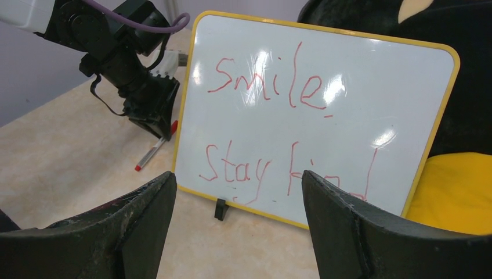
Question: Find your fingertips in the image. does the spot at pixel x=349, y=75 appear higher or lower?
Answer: Higher.

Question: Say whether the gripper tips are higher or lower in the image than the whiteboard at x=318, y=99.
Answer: Lower.

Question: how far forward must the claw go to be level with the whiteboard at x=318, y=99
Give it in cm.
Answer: 18.2 cm.

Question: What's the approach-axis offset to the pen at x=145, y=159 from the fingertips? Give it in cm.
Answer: 20.6 cm.

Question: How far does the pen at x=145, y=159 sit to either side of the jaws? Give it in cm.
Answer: Left 19.0 cm.

